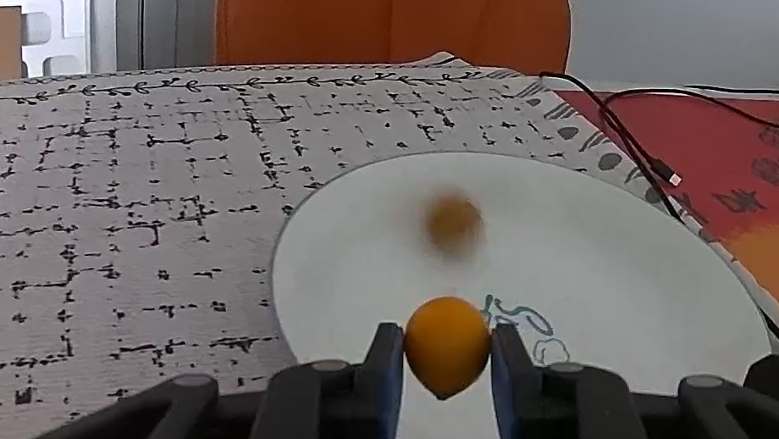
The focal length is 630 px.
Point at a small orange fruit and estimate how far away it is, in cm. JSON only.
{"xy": [444, 336], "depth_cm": 13.2}
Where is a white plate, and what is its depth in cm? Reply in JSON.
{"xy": [594, 275], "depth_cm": 30.1}
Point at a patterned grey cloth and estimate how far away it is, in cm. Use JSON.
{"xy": [16, 256], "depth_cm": 23.4}
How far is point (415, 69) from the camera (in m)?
0.51
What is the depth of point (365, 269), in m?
0.26
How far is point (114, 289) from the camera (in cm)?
23.6
